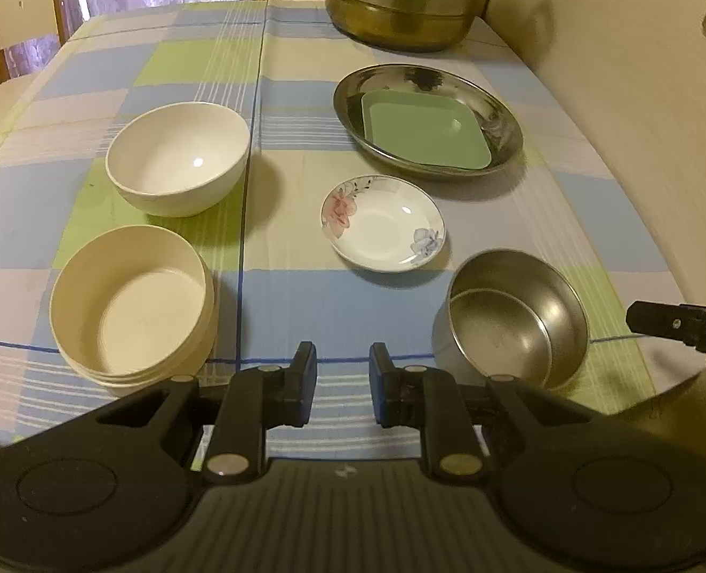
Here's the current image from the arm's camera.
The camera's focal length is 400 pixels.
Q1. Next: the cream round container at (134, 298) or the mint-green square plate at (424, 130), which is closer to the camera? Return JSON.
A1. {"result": "cream round container"}

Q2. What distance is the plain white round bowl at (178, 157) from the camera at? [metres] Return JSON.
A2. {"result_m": 0.329}

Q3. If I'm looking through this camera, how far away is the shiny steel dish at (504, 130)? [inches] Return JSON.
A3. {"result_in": 16.1}

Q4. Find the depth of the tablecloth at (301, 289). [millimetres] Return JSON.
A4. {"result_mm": 305}

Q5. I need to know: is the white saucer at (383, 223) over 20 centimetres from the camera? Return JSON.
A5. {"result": true}

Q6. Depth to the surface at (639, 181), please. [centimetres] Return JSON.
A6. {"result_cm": 41.0}

